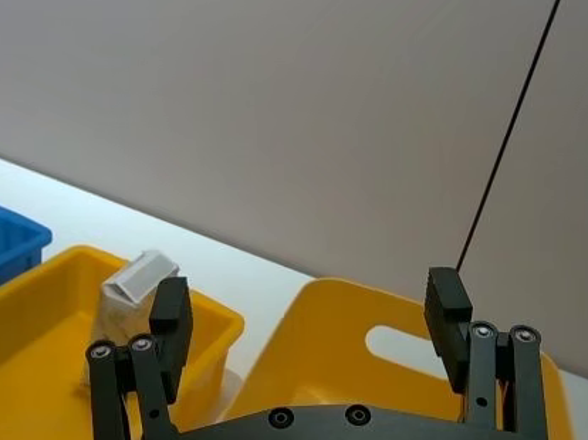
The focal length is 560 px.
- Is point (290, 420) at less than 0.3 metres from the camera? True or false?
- true
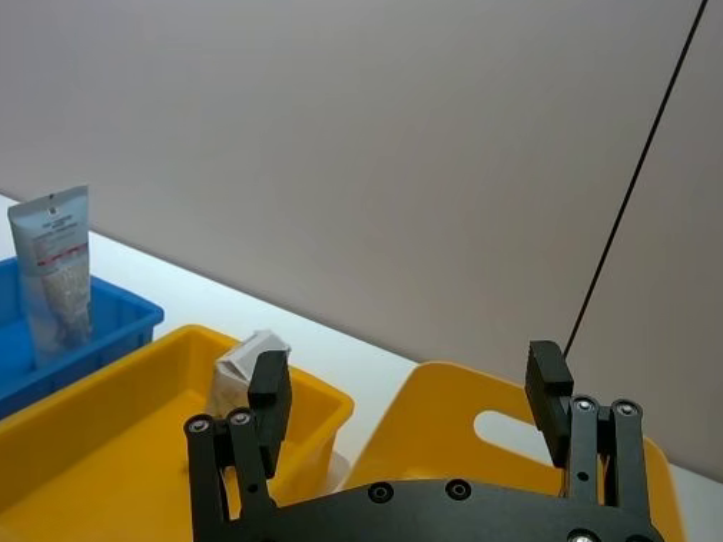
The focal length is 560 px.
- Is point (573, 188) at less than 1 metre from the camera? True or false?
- true
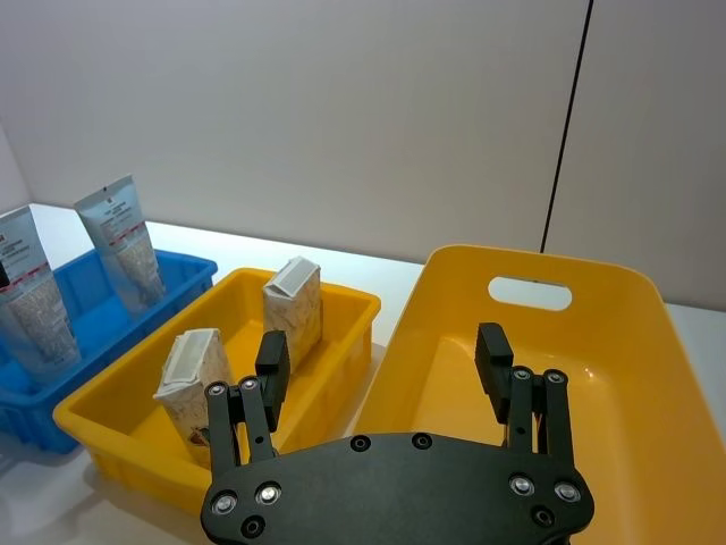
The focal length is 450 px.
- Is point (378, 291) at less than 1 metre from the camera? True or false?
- true
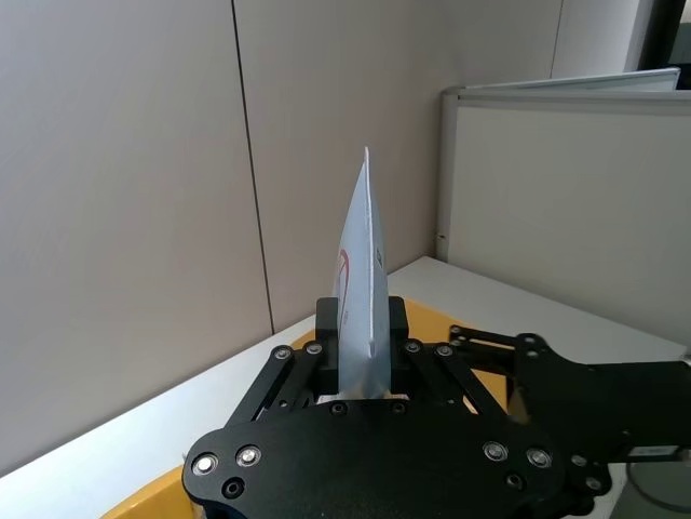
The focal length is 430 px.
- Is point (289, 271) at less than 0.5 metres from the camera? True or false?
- false
